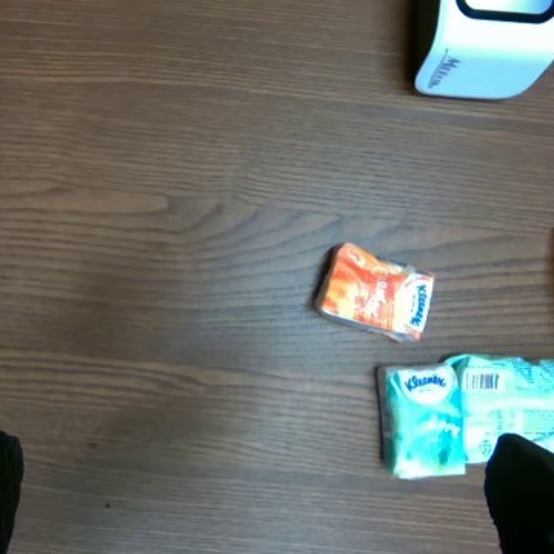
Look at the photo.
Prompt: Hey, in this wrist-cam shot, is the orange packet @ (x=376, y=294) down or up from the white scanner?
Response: down

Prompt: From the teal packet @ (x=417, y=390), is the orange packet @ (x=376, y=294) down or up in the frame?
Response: up

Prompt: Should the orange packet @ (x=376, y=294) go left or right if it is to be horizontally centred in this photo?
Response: left

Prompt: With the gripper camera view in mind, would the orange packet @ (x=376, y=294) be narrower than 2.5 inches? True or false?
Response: true

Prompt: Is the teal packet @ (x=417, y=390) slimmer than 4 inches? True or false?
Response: true

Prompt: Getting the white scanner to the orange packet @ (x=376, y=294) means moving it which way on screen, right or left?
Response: left

